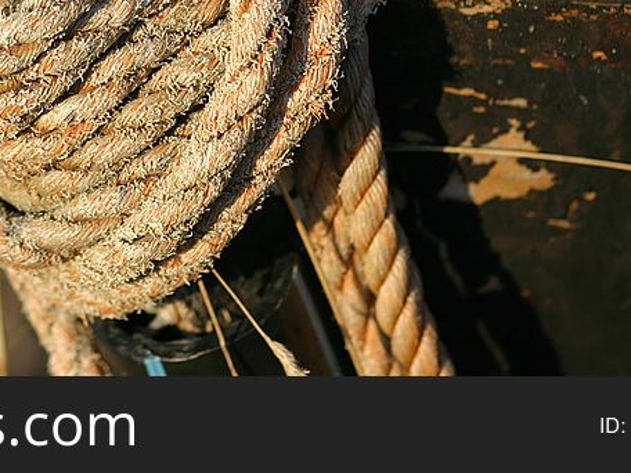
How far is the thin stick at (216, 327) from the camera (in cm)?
142.4
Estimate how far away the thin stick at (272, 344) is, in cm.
141.9
